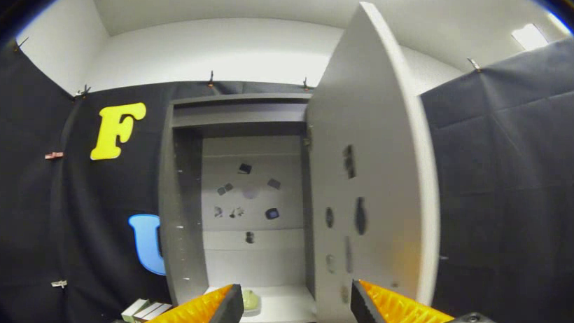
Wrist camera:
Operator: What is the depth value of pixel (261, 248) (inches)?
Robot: Looks like 27 in.
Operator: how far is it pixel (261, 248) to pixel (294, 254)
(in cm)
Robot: 11 cm
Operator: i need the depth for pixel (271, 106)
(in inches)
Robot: The depth is 21 in.
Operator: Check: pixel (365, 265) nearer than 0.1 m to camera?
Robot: no
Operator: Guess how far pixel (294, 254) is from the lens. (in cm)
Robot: Somewhere near 69 cm.
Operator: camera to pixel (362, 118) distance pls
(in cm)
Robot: It's about 25 cm away.
